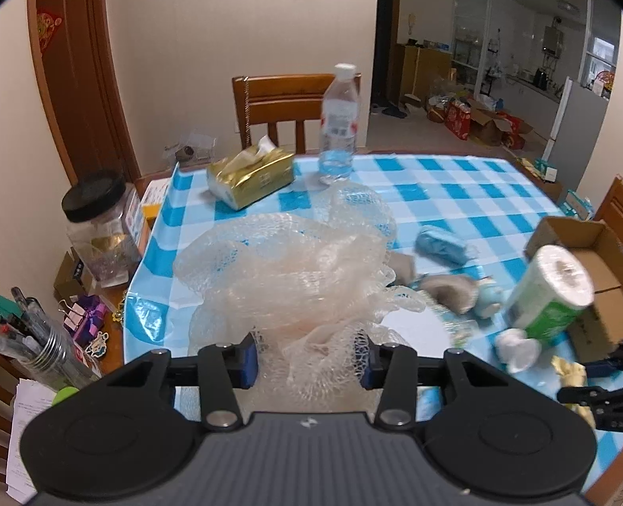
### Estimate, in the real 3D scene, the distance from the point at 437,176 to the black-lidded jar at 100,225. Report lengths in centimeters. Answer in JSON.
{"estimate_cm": 60.5}

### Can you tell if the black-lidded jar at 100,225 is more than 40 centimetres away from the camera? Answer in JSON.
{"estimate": false}

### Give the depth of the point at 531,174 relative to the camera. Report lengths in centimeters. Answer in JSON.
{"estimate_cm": 147.4}

